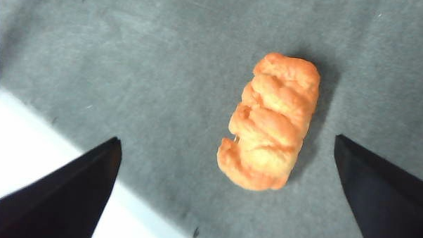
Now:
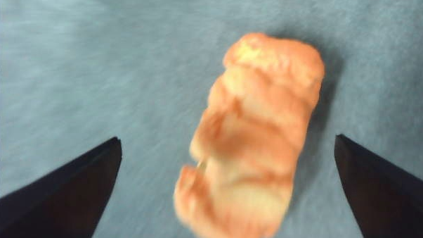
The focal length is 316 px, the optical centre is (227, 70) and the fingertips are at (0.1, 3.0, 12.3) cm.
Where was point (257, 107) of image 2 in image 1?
[272, 100]
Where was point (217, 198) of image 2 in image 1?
[244, 157]
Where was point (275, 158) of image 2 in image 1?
[282, 134]
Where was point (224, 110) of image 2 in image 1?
[251, 102]
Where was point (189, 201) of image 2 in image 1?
[225, 159]
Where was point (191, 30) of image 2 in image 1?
[234, 50]
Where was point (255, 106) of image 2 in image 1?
[270, 100]
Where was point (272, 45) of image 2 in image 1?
[285, 61]
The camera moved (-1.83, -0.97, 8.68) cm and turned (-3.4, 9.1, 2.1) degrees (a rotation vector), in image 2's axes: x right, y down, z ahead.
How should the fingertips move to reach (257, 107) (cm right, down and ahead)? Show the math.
Same point in image 1: (272, 100)
Lens distortion: small
Without the rotation = (272, 100) rotated by (3.4, -9.1, -2.1) degrees = (222, 80)
Disparity in x = 222 − 257 = -35 px
Pixels from centre = 222 − 227 = -5 px
Depth = (focal length × move right − pixels from centre × move ahead) ÷ disparity = (316 × (-1.83) − (-5) × 8.68) ÷ (-35) = (-578.28 − (-43.4)) ÷ (-35) = -534.88 ÷ (-35) = 15.3 cm
Right of the camera = (x − centre x) × depth ÷ focal length = (257 − 227) × 15.3 ÷ 316 = 1.5 cm
Down from the camera = (y − centre y) × depth ÷ focal length = (107 − 70) × 15.3 ÷ 316 = 1.8 cm
Offset = (right, down, depth) − fingertips = (1.5, 1.8, 15.3) − (0.1, 3.0, 12.3) = (1.4, -1.2, 3.0) cm
Between the fingers? no
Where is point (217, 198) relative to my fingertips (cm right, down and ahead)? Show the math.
Same point in image 1: (244, 157)
Lens distortion: small
Without the rotation = (244, 157) rotated by (3.4, -9.1, -2.1) degrees = (197, 138)
Disparity in y = 138 − 198 = -60 px
Pixels from centre = 138 − 70 = 68 px
Depth = (focal length × move down − pixels from centre × move ahead) ÷ disparity = (316 × (-0.97) − 68 × 8.68) ÷ (-60) = (-306.52 − 590.24) ÷ (-60) = -896.76 ÷ (-60) = 14.9 cm
Right of the camera = (x − centre x) × depth ÷ focal length = (217 − 227) × 14.9 ÷ 316 = -0.5 cm
Down from the camera = (y − centre y) × depth ÷ focal length = (198 − 70) × 14.9 ÷ 316 = 6.0 cm
Offset = (right, down, depth) − fingertips = (-0.5, 6.0, 14.9) − (0.1, 3.0, 12.3) = (-0.6, 3.0, 2.6) cm
Between the fingers? no
